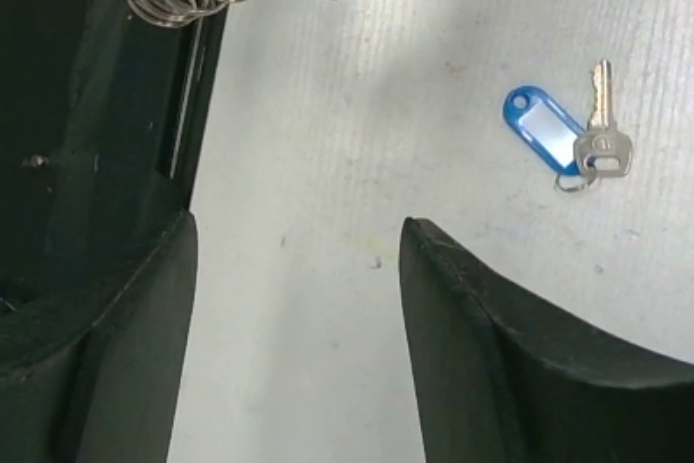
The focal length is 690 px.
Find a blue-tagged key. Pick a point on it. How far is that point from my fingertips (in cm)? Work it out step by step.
Where the fingertips would meet: at (296, 235), depth ≈ 14.9 cm
Blue-tagged key: at (533, 114), depth ≈ 32.0 cm
Forward = object depth - fingertip depth = 32.0 - 14.9 = 17.1 cm
Right of the fingertips ≈ 10.6 cm
Down from the fingertips ≈ -3.4 cm
Distance = sqrt(forward^2 + right^2 + down^2) = sqrt(17.1^2 + 10.6^2 + (-3.4)^2) = 20.4 cm
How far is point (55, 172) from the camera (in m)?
0.402
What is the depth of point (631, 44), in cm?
31.0
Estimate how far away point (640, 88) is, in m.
0.308
